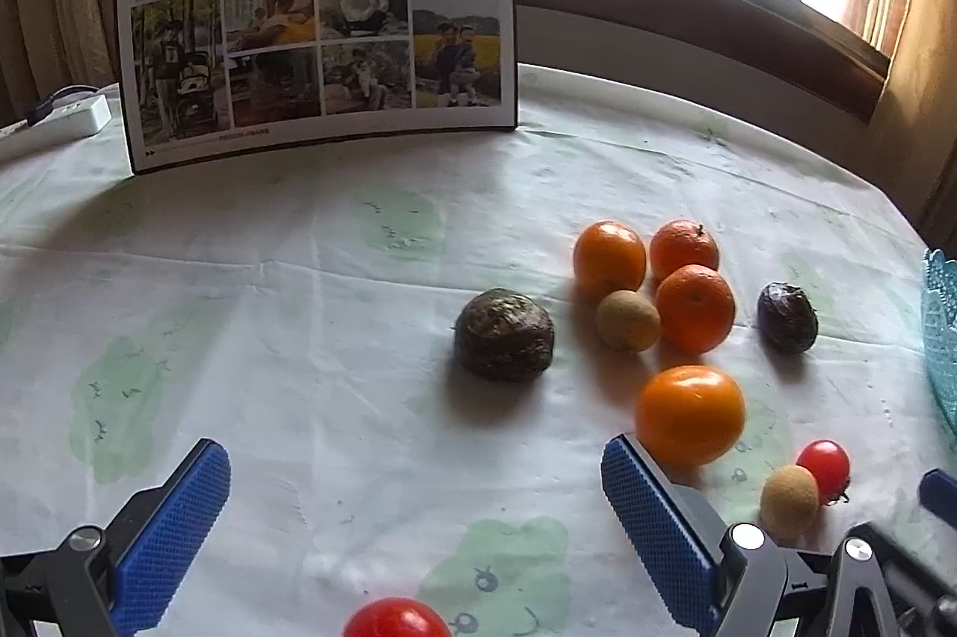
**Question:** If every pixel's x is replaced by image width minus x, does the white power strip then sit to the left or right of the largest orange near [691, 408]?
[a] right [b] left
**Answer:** a

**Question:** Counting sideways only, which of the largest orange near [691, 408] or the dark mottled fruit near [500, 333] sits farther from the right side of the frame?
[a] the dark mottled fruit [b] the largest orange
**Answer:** a

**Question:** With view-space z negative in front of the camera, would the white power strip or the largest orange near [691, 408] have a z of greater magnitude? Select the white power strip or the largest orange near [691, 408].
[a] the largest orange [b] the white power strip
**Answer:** b

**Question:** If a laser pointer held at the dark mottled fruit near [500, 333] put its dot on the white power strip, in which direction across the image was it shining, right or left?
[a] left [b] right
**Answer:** a

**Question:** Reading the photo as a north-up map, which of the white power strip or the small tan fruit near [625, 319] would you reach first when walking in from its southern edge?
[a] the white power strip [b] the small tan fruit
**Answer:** b

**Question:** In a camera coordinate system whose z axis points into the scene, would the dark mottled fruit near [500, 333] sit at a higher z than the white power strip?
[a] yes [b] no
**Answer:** b

